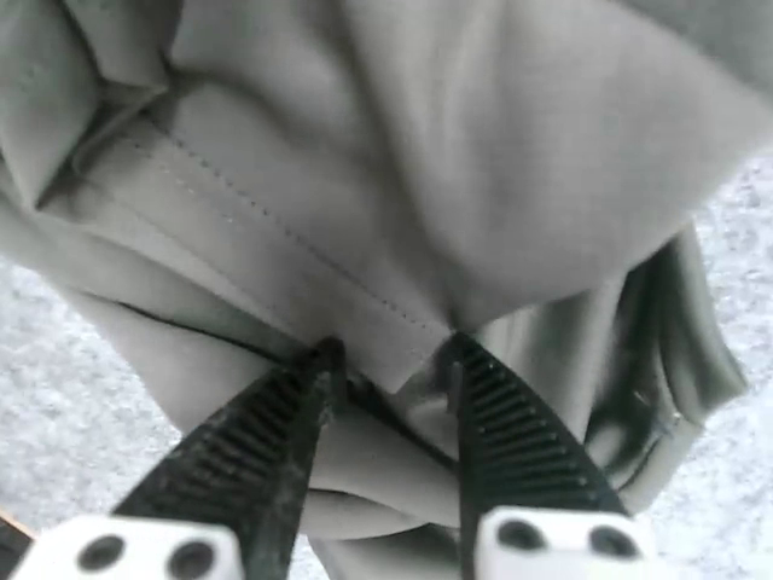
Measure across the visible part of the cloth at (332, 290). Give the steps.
Physical size: about 15.0 cm
Edge pixels: (59, 290), (705, 290)
Apparent size = 705 - 59 = 646 px
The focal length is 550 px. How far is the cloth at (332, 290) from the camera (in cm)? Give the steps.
Depth = focal length * physical size / apparent size = 550 * 15.0 / 646 = 12.8 cm
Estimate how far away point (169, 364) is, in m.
0.136
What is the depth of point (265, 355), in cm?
13.8
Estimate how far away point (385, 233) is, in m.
0.126
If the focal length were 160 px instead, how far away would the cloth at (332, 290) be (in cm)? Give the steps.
Depth = focal length * physical size / apparent size = 160 * 15.0 / 646 = 3.7 cm
